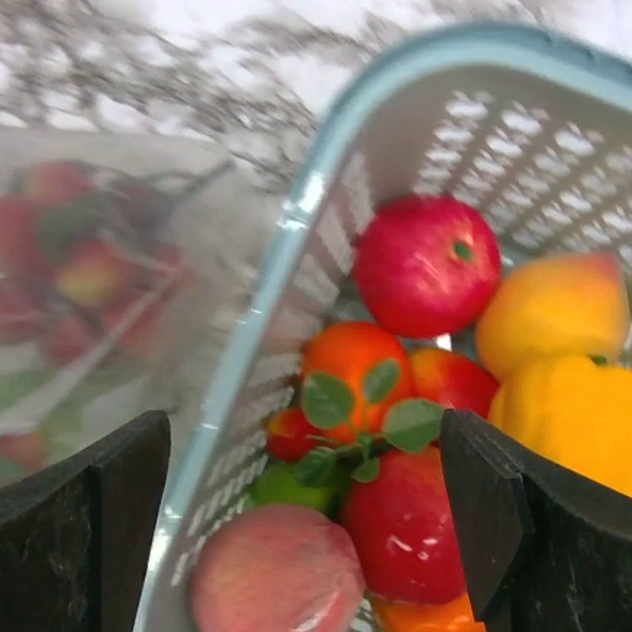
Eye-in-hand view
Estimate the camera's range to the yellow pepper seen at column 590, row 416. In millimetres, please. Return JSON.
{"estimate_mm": 235}

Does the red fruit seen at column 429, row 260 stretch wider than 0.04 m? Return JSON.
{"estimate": true}

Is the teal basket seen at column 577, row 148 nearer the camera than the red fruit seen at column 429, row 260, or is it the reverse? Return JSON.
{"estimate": "teal basket"}

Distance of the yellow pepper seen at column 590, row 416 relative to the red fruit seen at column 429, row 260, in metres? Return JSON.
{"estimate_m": 0.107}

